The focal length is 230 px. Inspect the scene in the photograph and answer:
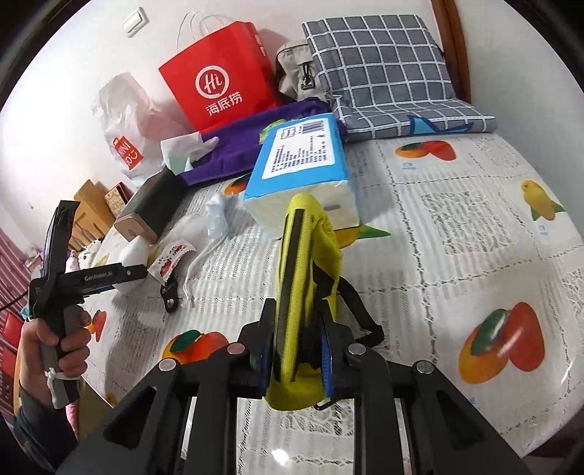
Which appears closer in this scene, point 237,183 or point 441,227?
point 441,227

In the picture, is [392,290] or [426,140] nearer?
[392,290]

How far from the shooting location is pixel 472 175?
188 millimetres

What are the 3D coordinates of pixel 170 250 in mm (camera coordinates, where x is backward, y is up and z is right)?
(-263, -3, -165)

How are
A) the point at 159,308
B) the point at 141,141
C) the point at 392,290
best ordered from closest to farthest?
the point at 392,290 → the point at 159,308 → the point at 141,141

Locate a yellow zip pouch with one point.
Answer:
(306, 277)

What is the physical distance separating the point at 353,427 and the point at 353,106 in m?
0.450

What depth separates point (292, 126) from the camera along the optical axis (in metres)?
0.249

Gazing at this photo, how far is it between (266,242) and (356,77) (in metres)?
0.347

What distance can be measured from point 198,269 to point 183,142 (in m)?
0.330

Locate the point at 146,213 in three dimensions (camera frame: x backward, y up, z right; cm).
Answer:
(-28.6, 5.3, -22.9)

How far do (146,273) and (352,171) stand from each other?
29.3cm

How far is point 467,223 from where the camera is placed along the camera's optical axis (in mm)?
158

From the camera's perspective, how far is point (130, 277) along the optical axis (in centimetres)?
21.7

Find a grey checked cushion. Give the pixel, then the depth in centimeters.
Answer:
(383, 69), 29.9 centimeters

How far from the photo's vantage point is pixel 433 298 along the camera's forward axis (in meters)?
0.133

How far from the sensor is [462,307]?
12.0 cm

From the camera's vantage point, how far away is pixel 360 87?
1.062 feet

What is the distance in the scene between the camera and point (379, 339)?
0.130 m
